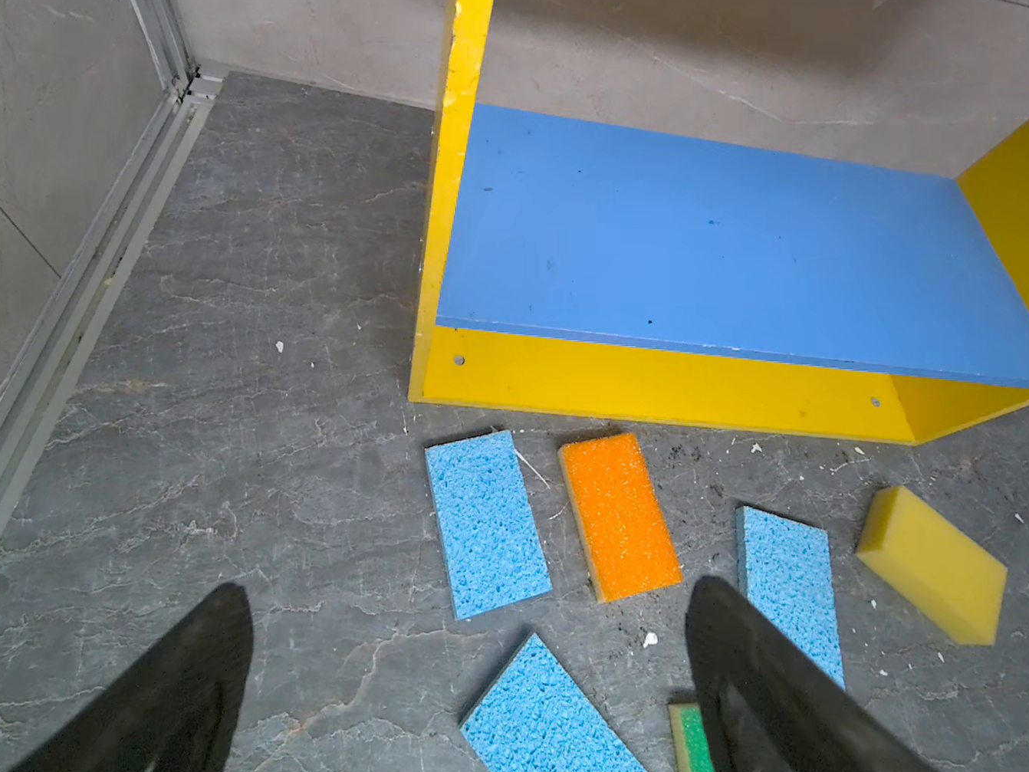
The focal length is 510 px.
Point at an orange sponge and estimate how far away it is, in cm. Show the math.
Location: (619, 516)
Edge pixels: (577, 526), (657, 504)
Span in the image = √((657 − 577)² + (526 − 504)²) = 83 px
Real span ≈ 7.1 cm
Distance = focal length × real span / span in the image = 510 × 7.1 / 83 = 43.6 cm
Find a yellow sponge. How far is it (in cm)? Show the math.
Location: (941, 570)
Edge pixels: (908, 601), (963, 533)
Span in the image = √((963 − 908)² + (601 − 533)²) = 87 px
Real span ≈ 7.5 cm
Distance = focal length × real span / span in the image = 510 × 7.5 / 87 = 44.0 cm
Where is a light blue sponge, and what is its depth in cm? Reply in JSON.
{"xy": [782, 548], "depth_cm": 43.1}
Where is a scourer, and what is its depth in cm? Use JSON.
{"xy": [695, 762], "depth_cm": 34.7}
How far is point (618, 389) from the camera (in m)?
0.483
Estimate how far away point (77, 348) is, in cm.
43.7
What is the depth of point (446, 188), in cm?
23.9
